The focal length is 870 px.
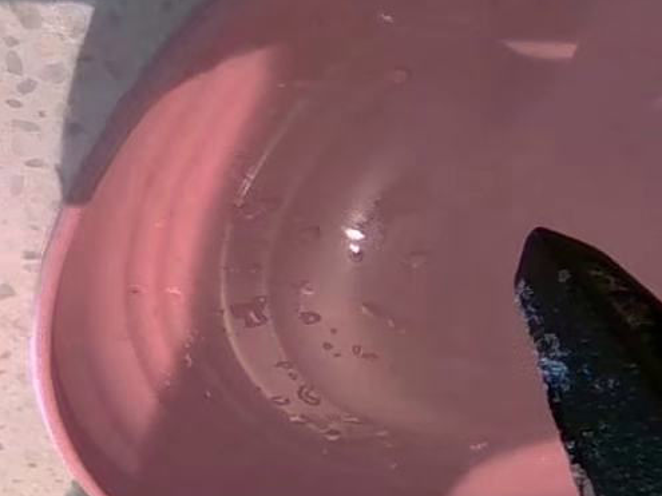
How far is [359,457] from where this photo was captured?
0.656ft

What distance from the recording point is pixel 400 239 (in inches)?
6.04

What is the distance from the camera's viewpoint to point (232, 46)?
4.59 inches

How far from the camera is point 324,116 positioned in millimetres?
130

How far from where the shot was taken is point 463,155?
0.464 ft

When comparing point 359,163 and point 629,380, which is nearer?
point 629,380

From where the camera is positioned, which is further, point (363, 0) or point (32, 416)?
point (32, 416)

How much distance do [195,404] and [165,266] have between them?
0.128 ft

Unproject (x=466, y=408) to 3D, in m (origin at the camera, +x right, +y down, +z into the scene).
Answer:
(0.027, 0.034, 0.193)

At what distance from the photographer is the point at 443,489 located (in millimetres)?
214

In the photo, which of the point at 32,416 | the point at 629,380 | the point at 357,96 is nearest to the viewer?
the point at 629,380

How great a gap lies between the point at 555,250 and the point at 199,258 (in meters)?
0.058

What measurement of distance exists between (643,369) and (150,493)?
0.340 feet

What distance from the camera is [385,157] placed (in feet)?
0.456

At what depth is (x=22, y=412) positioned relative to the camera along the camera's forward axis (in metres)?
0.170

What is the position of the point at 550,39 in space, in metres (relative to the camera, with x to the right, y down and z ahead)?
(0.029, -0.028, 0.129)

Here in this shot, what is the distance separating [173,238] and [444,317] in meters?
0.057
